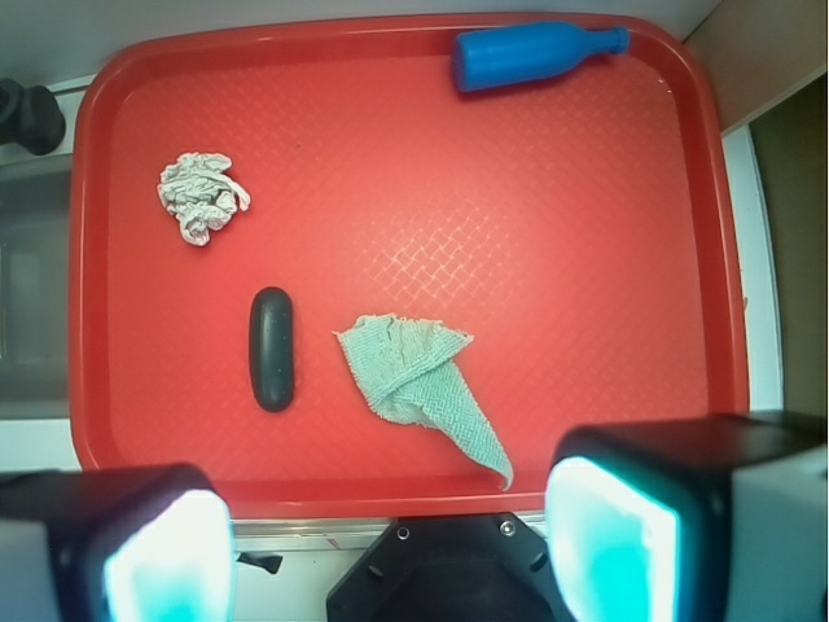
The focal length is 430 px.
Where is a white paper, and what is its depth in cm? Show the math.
Position in the image: (201, 197)
Edge pixels: (180, 155), (223, 226)
Apparent size = sqrt((223 - 180)**2 + (226 - 155)**2) = 83 px
Real size ~ 5.8 cm
Distance = focal length * real size / apparent size = 430 * 5.8 / 83 = 30.0 cm
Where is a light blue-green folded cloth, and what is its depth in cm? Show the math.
Position in the image: (421, 381)
Edge pixels: (416, 424), (466, 334)
Apparent size = sqrt((466 - 416)**2 + (424 - 334)**2) = 103 px
Real size ~ 6.7 cm
Distance = focal length * real size / apparent size = 430 * 6.7 / 103 = 28.0 cm
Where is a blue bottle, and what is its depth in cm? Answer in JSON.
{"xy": [531, 55], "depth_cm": 27.5}
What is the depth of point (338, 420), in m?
0.289
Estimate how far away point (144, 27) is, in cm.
28.3
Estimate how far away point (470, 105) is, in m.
0.293
